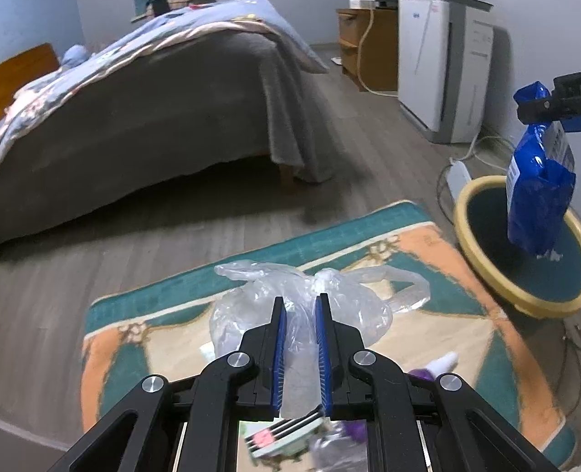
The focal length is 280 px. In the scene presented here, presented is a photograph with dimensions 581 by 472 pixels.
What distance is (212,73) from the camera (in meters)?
0.571

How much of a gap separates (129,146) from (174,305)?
0.572 m

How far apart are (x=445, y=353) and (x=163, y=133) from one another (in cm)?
75.4

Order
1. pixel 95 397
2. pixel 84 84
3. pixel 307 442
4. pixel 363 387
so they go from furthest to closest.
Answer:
pixel 84 84
pixel 95 397
pixel 307 442
pixel 363 387

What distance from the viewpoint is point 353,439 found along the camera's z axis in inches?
7.65

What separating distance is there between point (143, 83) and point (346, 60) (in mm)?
1416

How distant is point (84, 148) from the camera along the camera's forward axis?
649mm

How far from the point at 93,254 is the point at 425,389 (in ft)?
3.241

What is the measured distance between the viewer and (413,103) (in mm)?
1027

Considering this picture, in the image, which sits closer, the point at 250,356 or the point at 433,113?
the point at 250,356

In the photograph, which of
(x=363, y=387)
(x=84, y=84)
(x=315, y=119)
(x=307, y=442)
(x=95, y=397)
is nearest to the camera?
(x=363, y=387)

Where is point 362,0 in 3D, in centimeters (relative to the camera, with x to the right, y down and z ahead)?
(35.6, -123.5, 104.8)

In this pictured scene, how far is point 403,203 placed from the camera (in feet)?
1.293

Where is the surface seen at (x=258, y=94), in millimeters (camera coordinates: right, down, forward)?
(-78, -333, 599)

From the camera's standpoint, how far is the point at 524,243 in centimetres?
13.8

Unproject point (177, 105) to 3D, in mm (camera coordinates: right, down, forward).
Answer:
(-288, -326, 610)

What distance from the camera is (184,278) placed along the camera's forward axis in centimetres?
34.5

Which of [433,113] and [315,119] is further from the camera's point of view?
[315,119]

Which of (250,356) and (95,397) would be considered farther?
(95,397)

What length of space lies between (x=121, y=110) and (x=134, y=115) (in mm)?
46

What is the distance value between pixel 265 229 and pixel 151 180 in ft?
1.235

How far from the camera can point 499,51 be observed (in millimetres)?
657

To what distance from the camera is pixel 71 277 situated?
2.333 feet
